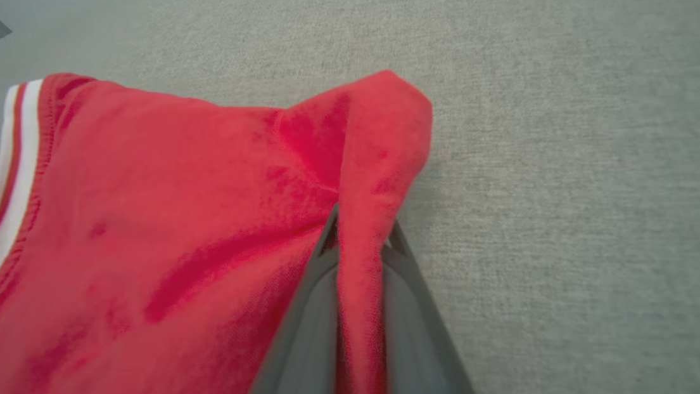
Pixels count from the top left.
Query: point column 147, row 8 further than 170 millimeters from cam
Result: yes
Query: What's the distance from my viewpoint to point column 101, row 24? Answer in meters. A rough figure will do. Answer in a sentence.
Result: Relative to the camera, point column 101, row 24 sits at a depth of 0.28 meters.
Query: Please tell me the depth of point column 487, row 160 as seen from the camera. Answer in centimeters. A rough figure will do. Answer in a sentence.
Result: From the viewpoint of this photo, point column 487, row 160 is 12 centimeters away.
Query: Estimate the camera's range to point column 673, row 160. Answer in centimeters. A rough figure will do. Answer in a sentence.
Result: The camera sees point column 673, row 160 at a depth of 10 centimeters.
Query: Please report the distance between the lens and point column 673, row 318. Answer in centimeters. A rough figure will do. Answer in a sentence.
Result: Point column 673, row 318 has a depth from the camera of 8 centimeters.
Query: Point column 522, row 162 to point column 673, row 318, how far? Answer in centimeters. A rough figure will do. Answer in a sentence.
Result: Measured point to point, point column 522, row 162 and point column 673, row 318 are 6 centimeters apart.
